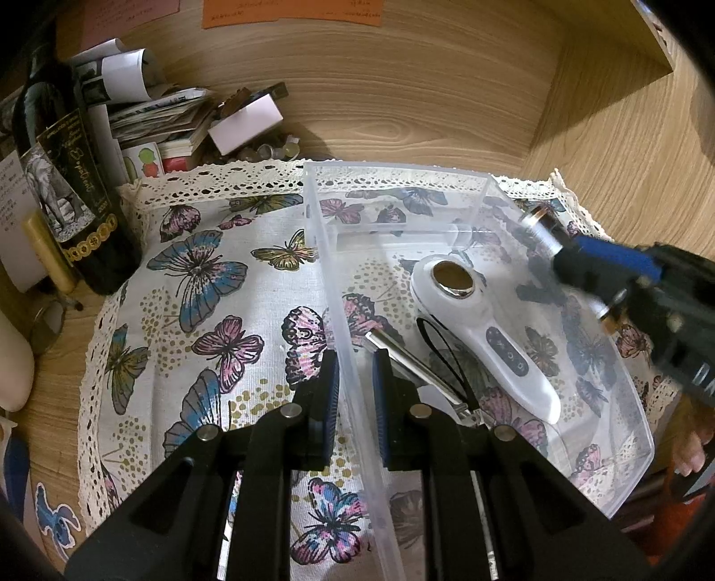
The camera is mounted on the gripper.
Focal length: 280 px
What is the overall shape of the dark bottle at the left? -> tall with a narrow neck
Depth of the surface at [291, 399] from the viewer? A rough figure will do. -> That's 14 centimeters.
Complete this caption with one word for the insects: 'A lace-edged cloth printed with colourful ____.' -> butterflies
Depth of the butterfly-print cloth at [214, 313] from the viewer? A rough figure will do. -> The depth is 17 centimeters.
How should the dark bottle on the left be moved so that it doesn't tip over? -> grip its body and keep it upright
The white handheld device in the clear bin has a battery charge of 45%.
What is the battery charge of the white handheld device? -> 45%
